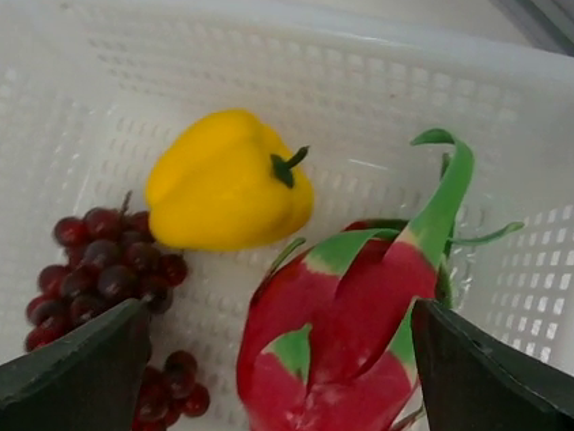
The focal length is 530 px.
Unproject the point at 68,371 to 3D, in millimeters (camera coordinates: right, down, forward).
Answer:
(-38, 28, 92)

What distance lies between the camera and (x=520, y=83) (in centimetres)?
22.4

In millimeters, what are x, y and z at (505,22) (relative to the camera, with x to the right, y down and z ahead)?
(135, -119, 330)

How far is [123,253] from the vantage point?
29.5 cm

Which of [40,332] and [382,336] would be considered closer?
[382,336]

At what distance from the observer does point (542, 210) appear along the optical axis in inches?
9.98

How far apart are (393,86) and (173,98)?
0.155 m

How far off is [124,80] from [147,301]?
0.151m

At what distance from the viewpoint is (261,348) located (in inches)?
9.17

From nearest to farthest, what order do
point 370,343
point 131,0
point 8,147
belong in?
point 370,343 → point 131,0 → point 8,147

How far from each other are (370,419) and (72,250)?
7.45 inches

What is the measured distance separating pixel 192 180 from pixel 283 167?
0.157 ft

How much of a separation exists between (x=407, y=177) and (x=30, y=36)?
0.773ft

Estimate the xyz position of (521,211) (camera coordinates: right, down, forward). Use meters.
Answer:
(0.122, -0.002, 0.274)

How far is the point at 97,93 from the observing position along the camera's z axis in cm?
36.1

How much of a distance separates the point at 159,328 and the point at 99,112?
0.155 meters

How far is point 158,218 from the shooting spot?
0.956 feet

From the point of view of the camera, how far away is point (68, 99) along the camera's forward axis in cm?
35.0

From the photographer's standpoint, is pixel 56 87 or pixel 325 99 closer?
pixel 325 99

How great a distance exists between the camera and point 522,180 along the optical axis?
10.62 inches

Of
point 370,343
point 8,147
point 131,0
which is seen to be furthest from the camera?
point 8,147

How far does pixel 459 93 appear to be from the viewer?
0.246 metres

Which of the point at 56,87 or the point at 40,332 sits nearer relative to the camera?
the point at 40,332
